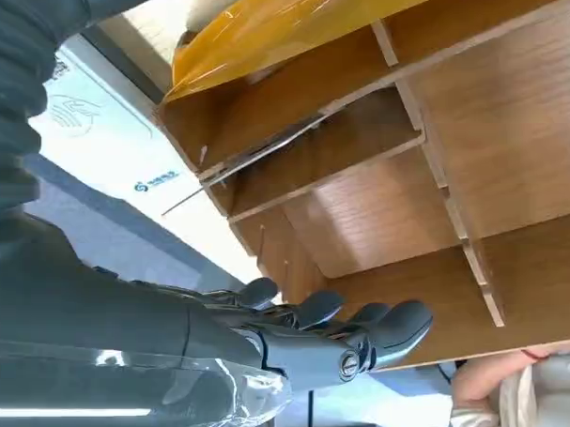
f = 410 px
### If I'm looking through this camera, how far away is the spot at pixel (x=134, y=106), in centimetres?
22.8

### If I'm looking through this camera, how far away is the spot at pixel (x=455, y=117), in centimetres?
18.9

### If I'm looking through this camera, how far away is the spot at pixel (x=317, y=257), in centimetres?
26.0

### If I'm looking through this camera, how far away is the spot at pixel (x=321, y=131), in centimetres?
19.5

### If I'm looking through this camera, how far away is the spot at pixel (x=524, y=282), in centimetres?
19.8

